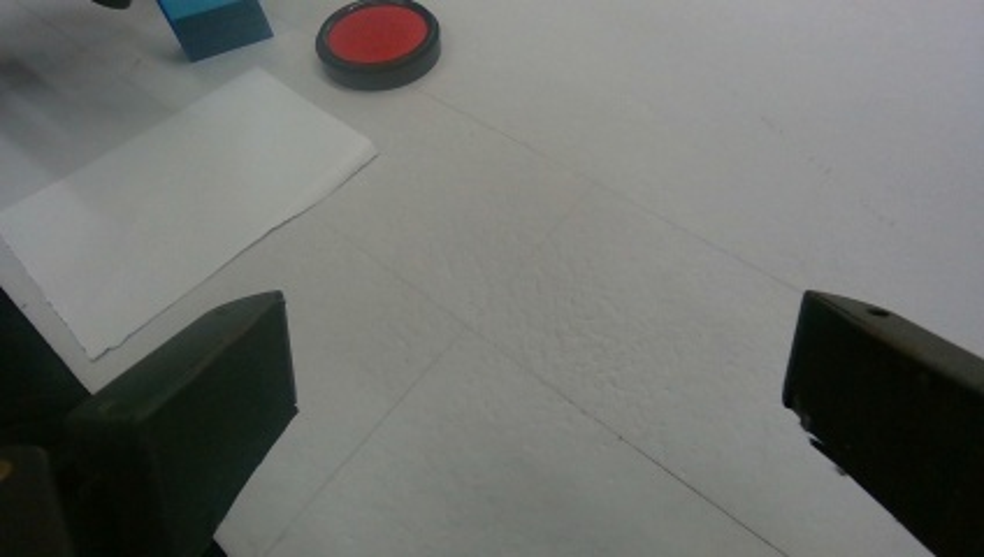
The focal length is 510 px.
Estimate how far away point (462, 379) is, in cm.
18.6
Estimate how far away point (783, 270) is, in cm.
20.5
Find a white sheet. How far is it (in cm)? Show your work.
Pixel: (128, 230)
Endpoints: (42, 291), (306, 102)
Size in the image = √((306 − 42)² + (291 − 102)²) = 325 px
Actual size ≈ 14.6 cm
Depth = focal length × actual size ÷ size in the image = 510 × 14.6 ÷ 325 = 22.9 cm
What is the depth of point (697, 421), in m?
0.17
